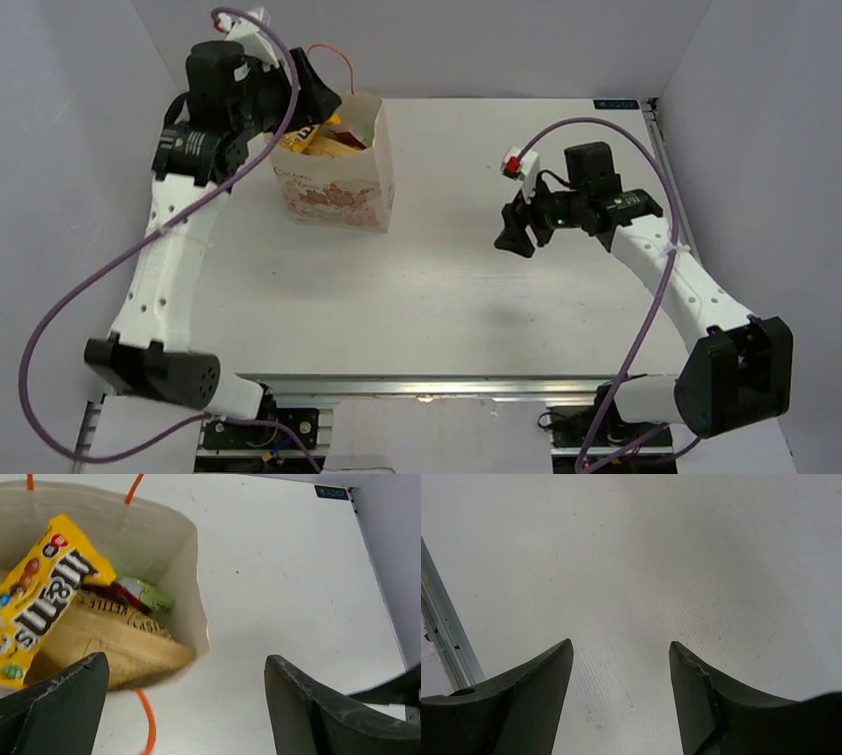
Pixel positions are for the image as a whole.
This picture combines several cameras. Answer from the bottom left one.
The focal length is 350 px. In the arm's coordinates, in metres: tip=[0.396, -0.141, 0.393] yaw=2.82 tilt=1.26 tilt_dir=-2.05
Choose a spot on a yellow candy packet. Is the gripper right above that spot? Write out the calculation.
Yellow candy packet: at (28, 597)
Spot straight below the gripper: (71, 716)
Gap right in the image ~ -0.068 m
Gap up in the image ~ 0.063 m
Image right, in the arm's axes = (cos(yaw), sin(yaw)) = (cos(2.82), sin(2.82)) = (-0.949, 0.316)
Image up, in the arm's axes = (-sin(yaw), cos(yaw)) = (-0.316, -0.949)
Move = gap right * image right + gap up * image up = -0.068 * (-0.949, 0.316) + 0.063 * (-0.316, -0.949) = (0.045, -0.081) m
New position = tip + move = (0.396, -0.141) + (0.045, -0.081) = (0.441, -0.222) m
Distance to move = sqrt(0.045**2 + (-0.081)**2) = 0.093 m
Lined up (within 0.02 m)? 0.093 >= 0.02, so no
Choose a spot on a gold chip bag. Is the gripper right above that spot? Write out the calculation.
Gold chip bag: at (111, 644)
Spot straight below the gripper: (71, 716)
Gap right in the image ~ -0.001 m
Gap up in the image ~ 0.044 m
Image right, in the arm's axes = (cos(yaw), sin(yaw)) = (cos(2.82), sin(2.82)) = (-0.949, 0.316)
Image up, in the arm's axes = (-sin(yaw), cos(yaw)) = (-0.316, -0.949)
Move = gap right * image right + gap up * image up = -0.001 * (-0.949, 0.316) + 0.044 * (-0.316, -0.949) = (-0.013, -0.042) m
New position = tip + move = (0.396, -0.141) + (-0.013, -0.042) = (0.383, -0.183) m
Distance to move = sqrt((-0.013)**2 + (-0.042)**2) = 0.044 m
Lined up (within 0.02 m)? 0.044 >= 0.02, so no
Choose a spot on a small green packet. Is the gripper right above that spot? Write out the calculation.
Small green packet: at (148, 595)
Spot straight below the gripper: (71, 716)
Gap right in the image ~ 0.036 m
Gap up in the image ~ 0.105 m
Image right, in the arm's axes = (cos(yaw), sin(yaw)) = (cos(2.82), sin(2.82)) = (-0.949, 0.316)
Image up, in the arm's axes = (-sin(yaw), cos(yaw)) = (-0.316, -0.949)
Move = gap right * image right + gap up * image up = 0.036 * (-0.949, 0.316) + 0.105 * (-0.316, -0.949) = (-0.067, -0.088) m
New position = tip + move = (0.396, -0.141) + (-0.067, -0.088) = (0.329, -0.229) m
Distance to move = sqrt((-0.067)**2 + (-0.088)**2) = 0.111 m
Lined up (within 0.02 m)? 0.111 >= 0.02, so no
